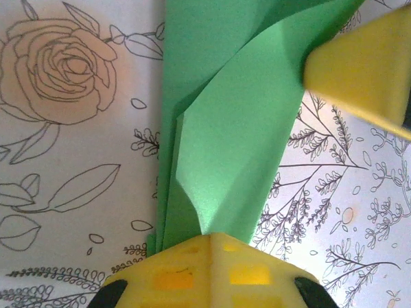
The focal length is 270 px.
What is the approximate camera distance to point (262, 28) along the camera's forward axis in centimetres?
8.8

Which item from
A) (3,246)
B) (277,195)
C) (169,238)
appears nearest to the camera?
(3,246)

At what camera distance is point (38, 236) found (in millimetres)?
69

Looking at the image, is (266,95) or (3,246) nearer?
(3,246)

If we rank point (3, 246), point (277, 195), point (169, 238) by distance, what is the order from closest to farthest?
point (3, 246), point (169, 238), point (277, 195)

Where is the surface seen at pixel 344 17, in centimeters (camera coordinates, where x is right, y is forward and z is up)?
(5.7, 10.7, 5.6)

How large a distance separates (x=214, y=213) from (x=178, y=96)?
4.1 cm

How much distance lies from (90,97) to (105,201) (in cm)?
2.9

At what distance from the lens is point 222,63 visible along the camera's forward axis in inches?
3.26

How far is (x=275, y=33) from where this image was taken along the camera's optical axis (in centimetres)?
9.0

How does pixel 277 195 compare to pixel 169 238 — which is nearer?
pixel 169 238

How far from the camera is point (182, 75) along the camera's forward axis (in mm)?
79

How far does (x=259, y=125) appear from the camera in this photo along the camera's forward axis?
9.4 cm

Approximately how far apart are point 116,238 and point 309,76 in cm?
8.8

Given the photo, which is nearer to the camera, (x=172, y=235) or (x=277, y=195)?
(x=172, y=235)

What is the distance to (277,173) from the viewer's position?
108mm

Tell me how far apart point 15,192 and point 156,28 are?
2.26 inches

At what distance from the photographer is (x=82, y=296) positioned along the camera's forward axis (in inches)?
3.03

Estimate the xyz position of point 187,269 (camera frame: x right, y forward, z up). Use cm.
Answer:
(-0.5, 7.1, -3.0)

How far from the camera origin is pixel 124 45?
73 millimetres

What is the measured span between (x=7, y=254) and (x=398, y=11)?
123mm

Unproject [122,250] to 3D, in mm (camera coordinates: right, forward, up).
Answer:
(-25, 81, -29)
